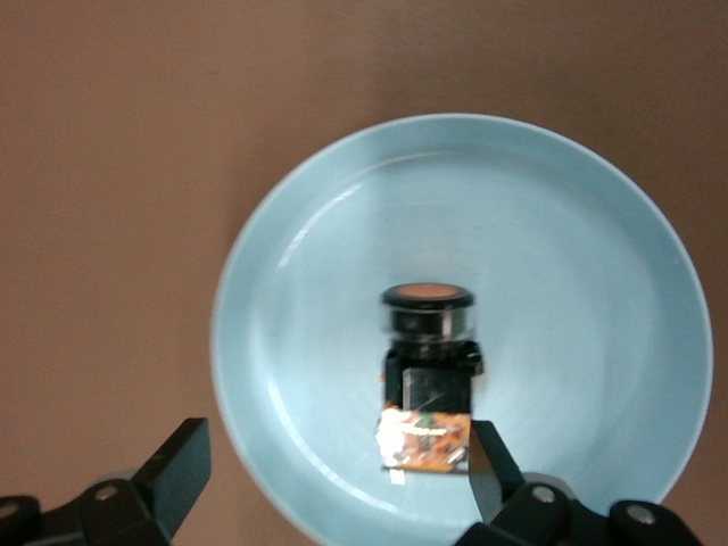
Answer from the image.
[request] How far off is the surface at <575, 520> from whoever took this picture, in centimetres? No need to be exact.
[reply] about 10 centimetres
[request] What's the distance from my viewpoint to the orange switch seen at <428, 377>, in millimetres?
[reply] about 160 millimetres
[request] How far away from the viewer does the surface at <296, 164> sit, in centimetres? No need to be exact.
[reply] about 19 centimetres
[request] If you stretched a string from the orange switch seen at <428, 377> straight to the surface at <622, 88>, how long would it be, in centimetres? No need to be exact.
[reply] about 13 centimetres
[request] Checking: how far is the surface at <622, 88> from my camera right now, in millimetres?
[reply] about 165 millimetres
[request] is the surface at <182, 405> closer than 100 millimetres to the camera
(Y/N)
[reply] N
